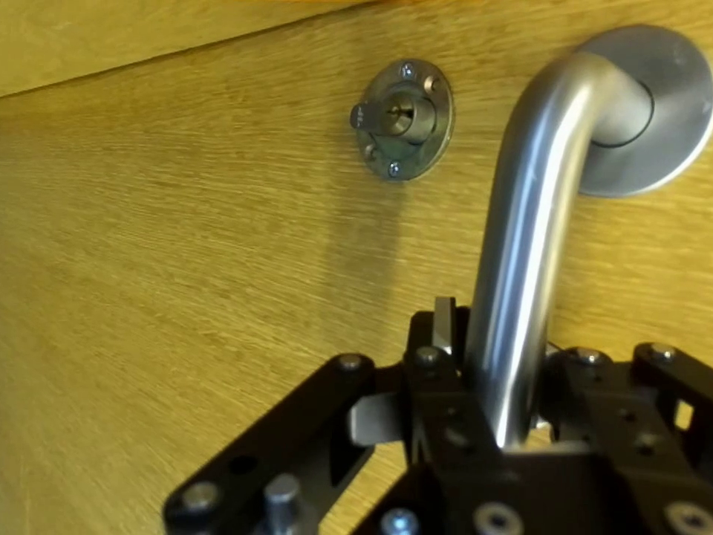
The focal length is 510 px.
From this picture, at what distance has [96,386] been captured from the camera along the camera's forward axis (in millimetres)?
436

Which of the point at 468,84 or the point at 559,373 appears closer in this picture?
the point at 559,373

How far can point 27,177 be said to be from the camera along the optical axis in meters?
0.545

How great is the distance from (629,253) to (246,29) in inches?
8.24

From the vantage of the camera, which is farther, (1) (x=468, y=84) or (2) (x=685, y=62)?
(1) (x=468, y=84)

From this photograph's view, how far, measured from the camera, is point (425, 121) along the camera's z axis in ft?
0.618

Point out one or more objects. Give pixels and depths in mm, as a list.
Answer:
- flat disc-shaped plate [684,111]: 137 mm
- small round metal lock [409,120]: 185 mm
- door handle [527,231]: 113 mm

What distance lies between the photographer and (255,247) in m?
0.276

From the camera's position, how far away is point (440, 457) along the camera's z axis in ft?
0.279

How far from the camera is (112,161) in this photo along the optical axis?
398 millimetres

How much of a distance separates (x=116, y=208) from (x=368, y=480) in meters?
0.291

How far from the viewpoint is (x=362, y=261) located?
22.4 centimetres

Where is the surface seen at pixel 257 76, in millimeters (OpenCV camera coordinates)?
(-52, -101, 269)

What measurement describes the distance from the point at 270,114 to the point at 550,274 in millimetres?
191

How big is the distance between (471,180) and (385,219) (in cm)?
4.2

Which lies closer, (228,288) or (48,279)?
(228,288)

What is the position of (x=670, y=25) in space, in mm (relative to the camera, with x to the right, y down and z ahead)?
(88, -68, 142)

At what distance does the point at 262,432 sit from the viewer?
0.100m
